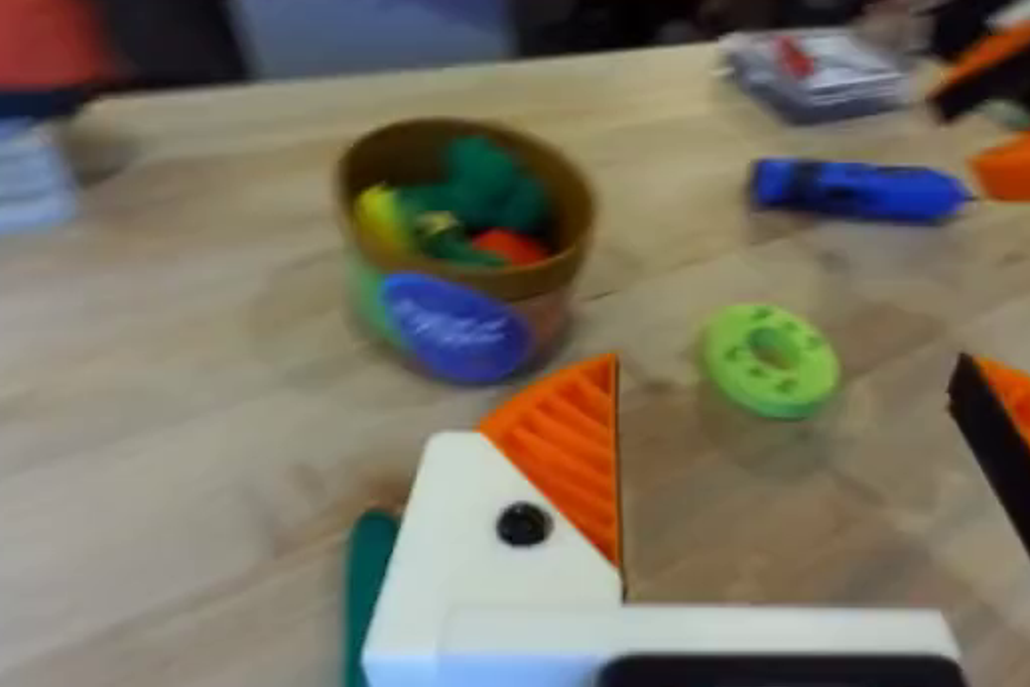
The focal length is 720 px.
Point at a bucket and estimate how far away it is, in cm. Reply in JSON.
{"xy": [471, 318], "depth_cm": 36.3}
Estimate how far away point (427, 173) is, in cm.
43.4
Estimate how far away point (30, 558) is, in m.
0.301
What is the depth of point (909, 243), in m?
0.637
